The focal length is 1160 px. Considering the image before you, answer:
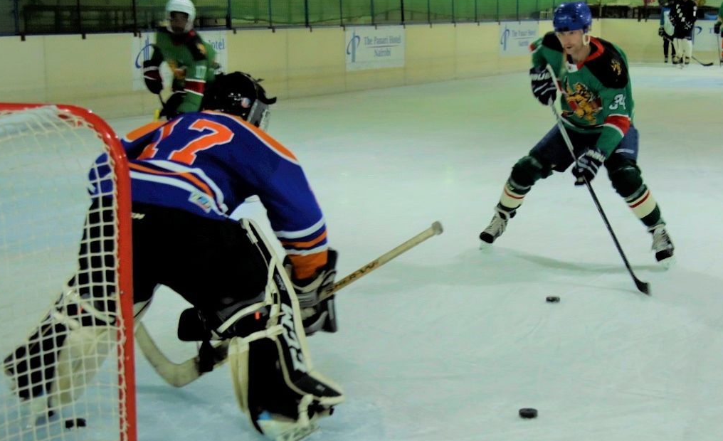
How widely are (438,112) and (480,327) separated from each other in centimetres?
818

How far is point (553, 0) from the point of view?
19.9 m

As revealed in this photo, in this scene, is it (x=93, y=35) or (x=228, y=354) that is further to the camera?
(x=93, y=35)

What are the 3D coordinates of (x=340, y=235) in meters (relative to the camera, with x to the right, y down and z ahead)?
(-0.11, 0.08, 6.19)

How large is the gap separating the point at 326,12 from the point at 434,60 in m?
2.79

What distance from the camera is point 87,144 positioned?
6.62m

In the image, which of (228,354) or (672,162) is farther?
(672,162)

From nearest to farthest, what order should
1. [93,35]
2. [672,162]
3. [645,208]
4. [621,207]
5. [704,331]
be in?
[704,331], [645,208], [621,207], [672,162], [93,35]

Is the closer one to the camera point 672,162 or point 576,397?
point 576,397

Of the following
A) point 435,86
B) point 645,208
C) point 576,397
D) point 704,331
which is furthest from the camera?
point 435,86

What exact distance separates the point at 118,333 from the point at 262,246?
631mm

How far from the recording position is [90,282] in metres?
2.91

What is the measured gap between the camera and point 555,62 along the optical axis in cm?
550

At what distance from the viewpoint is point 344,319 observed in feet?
15.0

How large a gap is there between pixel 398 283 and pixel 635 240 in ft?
5.20

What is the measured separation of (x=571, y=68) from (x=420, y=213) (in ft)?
5.47

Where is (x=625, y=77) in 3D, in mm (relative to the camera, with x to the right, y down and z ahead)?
(1218, -659, 5285)

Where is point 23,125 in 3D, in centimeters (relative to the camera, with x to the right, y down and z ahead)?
(-76, -21, 265)

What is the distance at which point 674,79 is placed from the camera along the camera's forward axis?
1716 cm

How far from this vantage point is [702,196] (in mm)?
7326

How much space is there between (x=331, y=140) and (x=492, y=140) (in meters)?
1.44

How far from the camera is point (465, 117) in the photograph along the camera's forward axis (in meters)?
12.1

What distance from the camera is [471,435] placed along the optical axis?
10.8 ft
